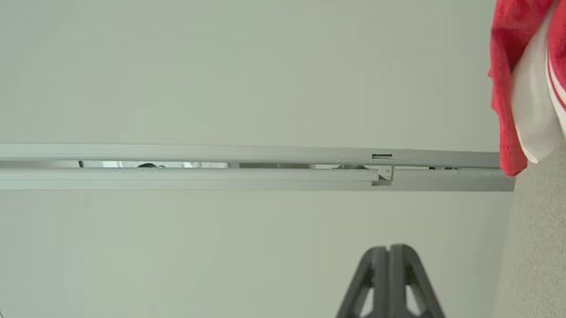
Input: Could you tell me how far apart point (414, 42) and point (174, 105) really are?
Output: Approximately 0.392 metres.
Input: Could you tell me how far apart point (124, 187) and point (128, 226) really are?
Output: Approximately 0.074 metres.
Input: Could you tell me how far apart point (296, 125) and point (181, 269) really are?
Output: Approximately 0.346 metres.
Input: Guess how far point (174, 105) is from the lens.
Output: Approximately 0.783 metres.
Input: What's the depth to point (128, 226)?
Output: Approximately 0.853 metres.
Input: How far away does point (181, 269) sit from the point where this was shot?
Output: Approximately 0.860 metres.
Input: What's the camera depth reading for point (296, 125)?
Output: Approximately 0.759 metres.
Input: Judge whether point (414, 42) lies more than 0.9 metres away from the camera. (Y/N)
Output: N.
